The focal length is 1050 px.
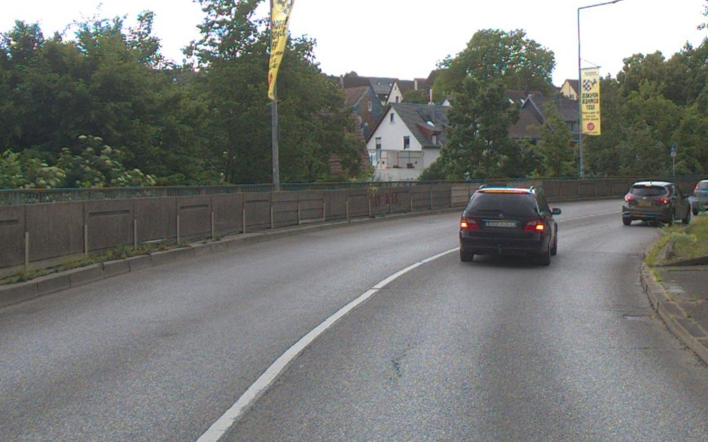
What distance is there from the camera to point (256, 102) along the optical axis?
37384 mm

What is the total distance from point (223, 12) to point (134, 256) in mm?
24124

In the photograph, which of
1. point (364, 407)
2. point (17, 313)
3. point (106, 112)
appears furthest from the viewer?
point (106, 112)

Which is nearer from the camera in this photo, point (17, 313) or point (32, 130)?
point (17, 313)

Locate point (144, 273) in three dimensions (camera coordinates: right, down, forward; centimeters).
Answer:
(-329, 78, 1682)

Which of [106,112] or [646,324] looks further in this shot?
[106,112]

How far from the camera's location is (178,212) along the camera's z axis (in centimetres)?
2055

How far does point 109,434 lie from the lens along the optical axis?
259 inches

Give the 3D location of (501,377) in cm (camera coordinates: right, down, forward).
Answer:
(120, 122, 854)

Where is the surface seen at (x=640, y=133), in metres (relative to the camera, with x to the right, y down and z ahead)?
(21.31, -6.22, 76.67)

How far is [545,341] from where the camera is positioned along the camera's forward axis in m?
10.5

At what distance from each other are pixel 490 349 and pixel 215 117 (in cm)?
2843

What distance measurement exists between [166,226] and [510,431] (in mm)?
14067

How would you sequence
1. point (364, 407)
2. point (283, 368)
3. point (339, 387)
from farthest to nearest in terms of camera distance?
point (283, 368)
point (339, 387)
point (364, 407)

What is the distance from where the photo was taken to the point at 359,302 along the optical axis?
13.8 metres

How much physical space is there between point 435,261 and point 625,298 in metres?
6.55

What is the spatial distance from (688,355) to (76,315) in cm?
658

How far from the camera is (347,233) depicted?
1118 inches

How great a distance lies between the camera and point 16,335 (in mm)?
10368

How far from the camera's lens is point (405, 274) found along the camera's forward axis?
1785 centimetres

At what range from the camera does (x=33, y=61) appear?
112 ft

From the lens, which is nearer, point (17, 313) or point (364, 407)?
point (364, 407)

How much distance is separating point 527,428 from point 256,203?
19305 mm
